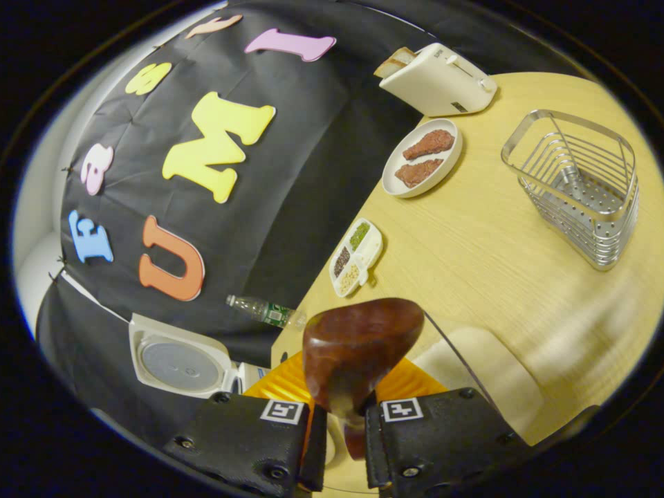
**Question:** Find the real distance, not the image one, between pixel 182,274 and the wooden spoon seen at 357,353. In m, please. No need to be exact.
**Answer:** approximately 0.78 m

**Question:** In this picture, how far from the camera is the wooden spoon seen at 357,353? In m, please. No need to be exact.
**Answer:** approximately 0.05 m

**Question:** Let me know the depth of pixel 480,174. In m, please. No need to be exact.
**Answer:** approximately 0.25 m

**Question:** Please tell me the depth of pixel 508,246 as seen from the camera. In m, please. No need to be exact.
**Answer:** approximately 0.18 m

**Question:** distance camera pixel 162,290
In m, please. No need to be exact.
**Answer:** approximately 0.61 m

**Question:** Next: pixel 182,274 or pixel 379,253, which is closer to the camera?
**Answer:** pixel 379,253

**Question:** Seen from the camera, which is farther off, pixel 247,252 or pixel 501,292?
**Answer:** pixel 247,252

